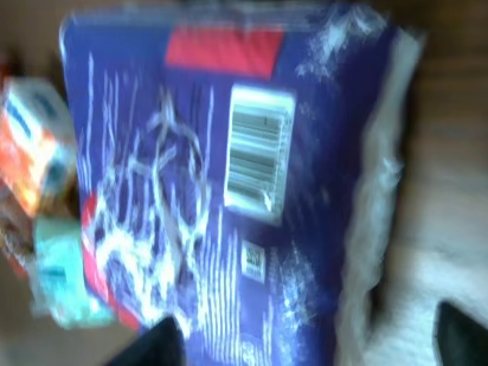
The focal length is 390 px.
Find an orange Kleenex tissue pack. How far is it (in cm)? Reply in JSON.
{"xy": [33, 145], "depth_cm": 22.4}
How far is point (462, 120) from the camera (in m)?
0.121
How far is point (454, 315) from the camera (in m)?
0.083
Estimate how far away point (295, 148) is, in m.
0.098
